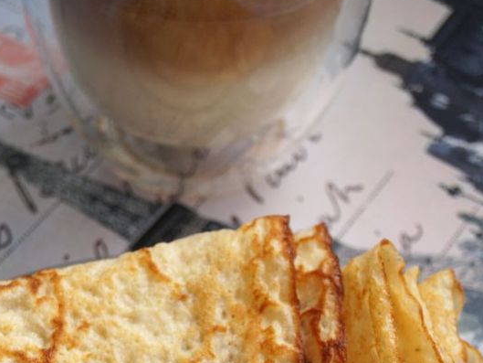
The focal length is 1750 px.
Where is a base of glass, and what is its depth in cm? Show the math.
Location: (183, 161)
Edges: (87, 139), (280, 153)
Apparent span = sqrt((280 - 87)^2 + (153 - 139)^2) = 194 px
Actual span ≈ 5.0 cm
Distance = focal length * actual span / apparent span = 1750 * 5.0 / 194 = 45.1 cm
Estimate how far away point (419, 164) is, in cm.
45.8
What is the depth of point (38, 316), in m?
0.38
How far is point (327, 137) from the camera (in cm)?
46.4
